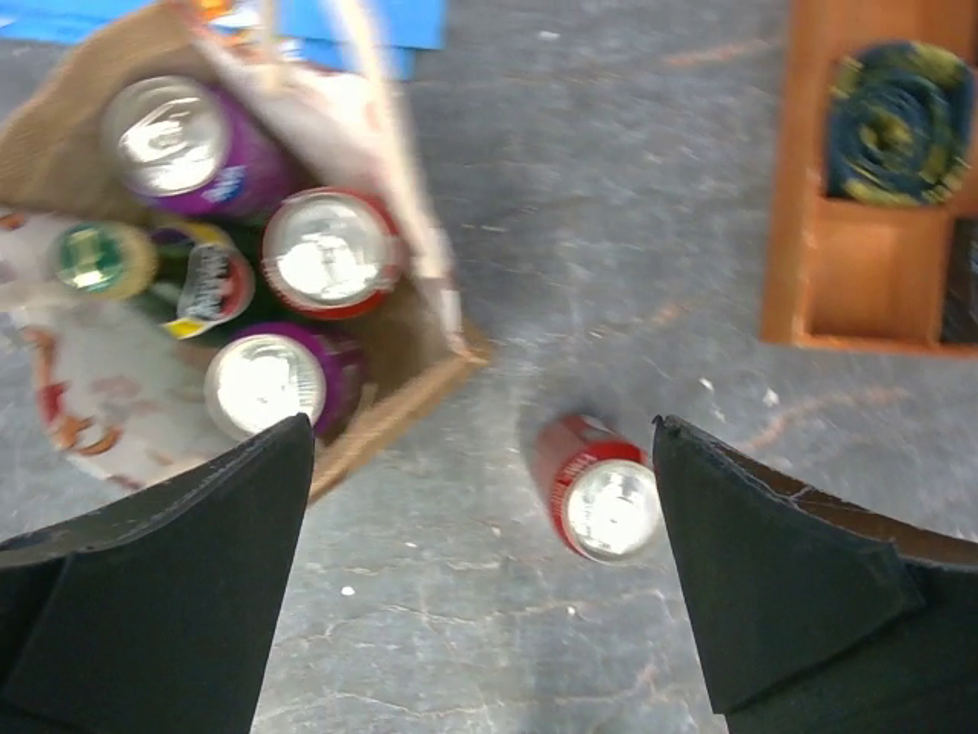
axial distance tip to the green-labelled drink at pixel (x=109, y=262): 8 cm.
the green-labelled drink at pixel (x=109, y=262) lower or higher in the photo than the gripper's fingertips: Higher.
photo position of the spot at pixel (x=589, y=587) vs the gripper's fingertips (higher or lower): Lower.
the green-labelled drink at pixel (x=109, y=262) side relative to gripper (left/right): Left.
